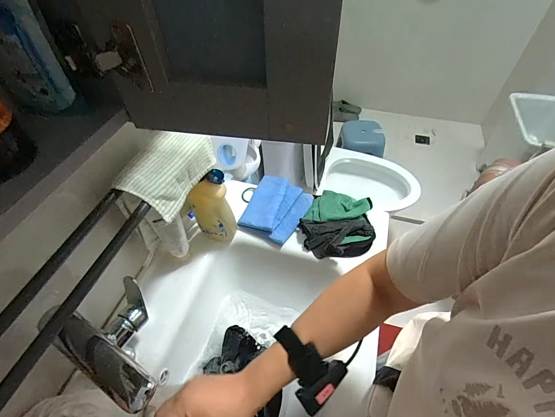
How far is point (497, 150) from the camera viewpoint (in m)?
1.60

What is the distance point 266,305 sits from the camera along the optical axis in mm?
671

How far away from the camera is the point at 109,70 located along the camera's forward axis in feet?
0.95

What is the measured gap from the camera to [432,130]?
172.1 centimetres

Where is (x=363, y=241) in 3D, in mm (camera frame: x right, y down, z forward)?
(179, 67, 618)

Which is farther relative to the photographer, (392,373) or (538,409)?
(392,373)

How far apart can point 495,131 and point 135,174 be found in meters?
1.80

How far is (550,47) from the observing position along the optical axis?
3.870ft

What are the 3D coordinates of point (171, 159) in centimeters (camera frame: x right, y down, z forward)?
(-15.6, -7.1, 44.0)

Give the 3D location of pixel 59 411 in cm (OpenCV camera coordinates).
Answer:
(-29.3, 27.3, 40.3)

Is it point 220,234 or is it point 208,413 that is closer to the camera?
point 208,413

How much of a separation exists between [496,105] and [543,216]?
66.19 inches

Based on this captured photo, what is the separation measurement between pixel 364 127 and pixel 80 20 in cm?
145.7

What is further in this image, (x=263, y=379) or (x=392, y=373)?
(x=392, y=373)

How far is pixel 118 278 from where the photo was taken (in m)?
0.53

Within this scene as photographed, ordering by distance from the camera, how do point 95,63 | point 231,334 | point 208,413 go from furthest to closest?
point 231,334 > point 208,413 > point 95,63

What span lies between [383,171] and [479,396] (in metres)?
1.13

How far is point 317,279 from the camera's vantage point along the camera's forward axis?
2.069 ft

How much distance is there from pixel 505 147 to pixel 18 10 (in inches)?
77.47

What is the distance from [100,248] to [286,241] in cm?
34.2

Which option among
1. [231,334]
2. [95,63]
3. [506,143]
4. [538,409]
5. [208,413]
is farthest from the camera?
[506,143]

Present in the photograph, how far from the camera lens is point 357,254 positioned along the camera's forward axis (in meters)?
0.62

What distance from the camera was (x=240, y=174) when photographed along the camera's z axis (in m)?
0.89
